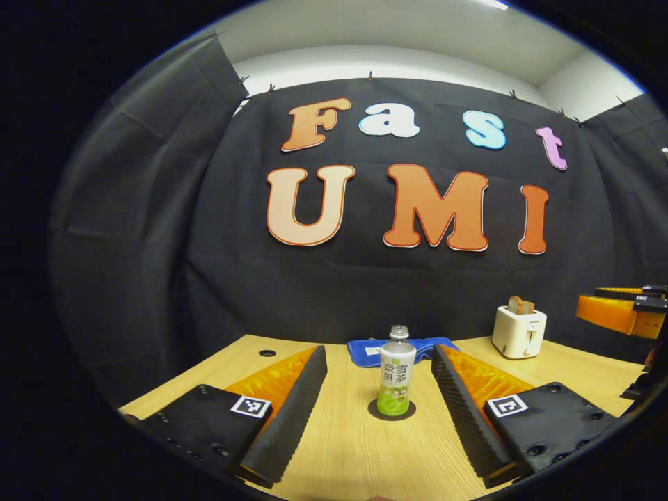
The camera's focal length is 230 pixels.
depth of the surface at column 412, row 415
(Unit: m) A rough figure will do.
0.27 m.
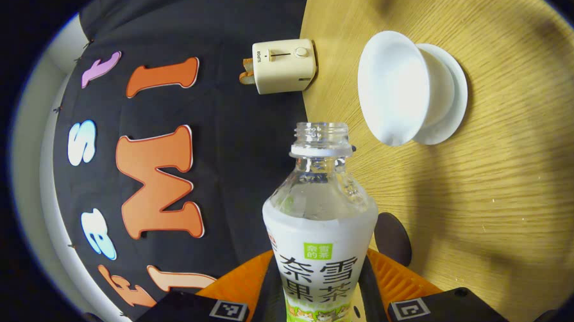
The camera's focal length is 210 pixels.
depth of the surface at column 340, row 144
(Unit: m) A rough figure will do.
0.09 m.
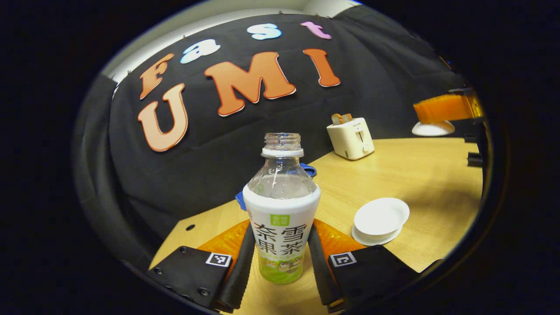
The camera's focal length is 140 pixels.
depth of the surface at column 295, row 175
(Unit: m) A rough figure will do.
0.09 m.
